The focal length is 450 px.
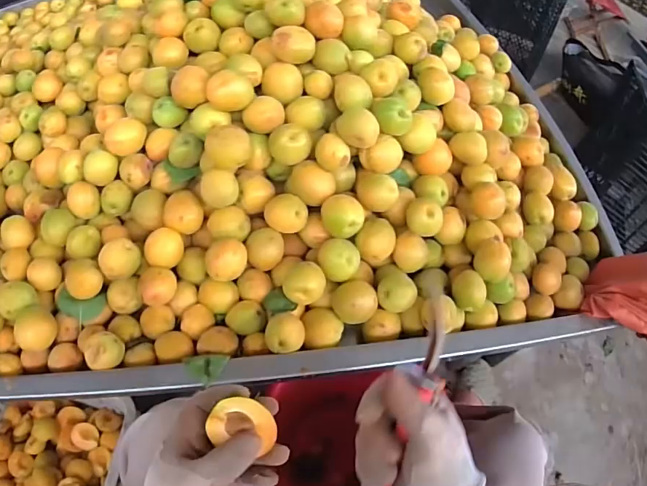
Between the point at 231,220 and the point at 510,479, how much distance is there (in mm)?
428

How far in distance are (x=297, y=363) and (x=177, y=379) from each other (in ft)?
0.406

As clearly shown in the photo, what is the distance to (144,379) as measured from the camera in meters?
0.403

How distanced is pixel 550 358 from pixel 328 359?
806 mm

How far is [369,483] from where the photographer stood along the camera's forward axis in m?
0.294

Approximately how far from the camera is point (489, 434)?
1.499 ft

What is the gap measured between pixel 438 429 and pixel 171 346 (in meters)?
0.309

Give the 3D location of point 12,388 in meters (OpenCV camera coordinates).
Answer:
(-0.335, 0.151, 0.381)

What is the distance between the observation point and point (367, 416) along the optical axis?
0.299 m

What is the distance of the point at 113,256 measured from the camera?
459 millimetres

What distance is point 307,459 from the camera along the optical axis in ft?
2.452

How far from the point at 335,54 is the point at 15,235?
46.0cm

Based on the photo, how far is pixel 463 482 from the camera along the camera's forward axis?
271 millimetres

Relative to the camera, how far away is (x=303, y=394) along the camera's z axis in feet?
2.729

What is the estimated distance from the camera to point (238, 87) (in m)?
0.456

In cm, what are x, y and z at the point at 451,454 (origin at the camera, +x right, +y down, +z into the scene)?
(9.3, 13.5, 26.9)

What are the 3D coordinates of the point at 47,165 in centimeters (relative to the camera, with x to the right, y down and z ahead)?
(-35.7, -11.8, 50.9)
